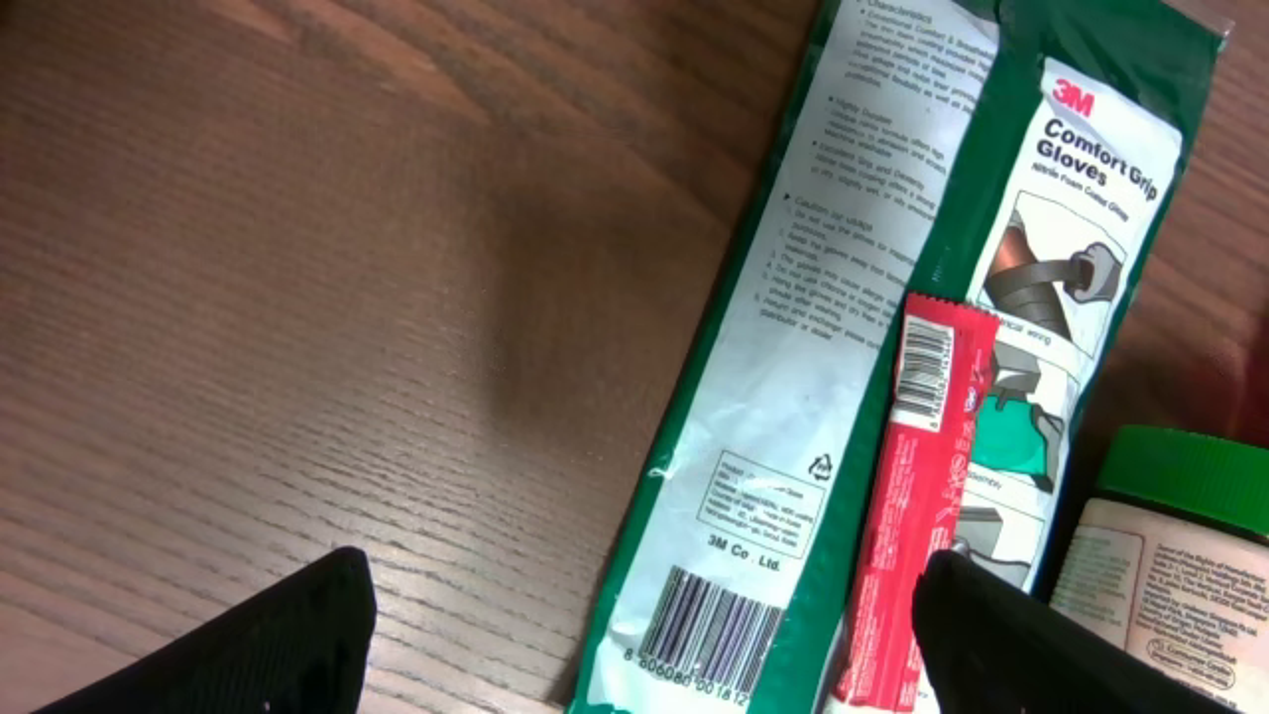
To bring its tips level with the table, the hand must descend 10 cm.
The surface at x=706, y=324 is 0 cm above the table.
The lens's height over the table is 20 cm.
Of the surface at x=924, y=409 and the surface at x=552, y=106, the surface at x=924, y=409 is higher.
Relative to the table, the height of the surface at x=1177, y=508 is 5 cm.
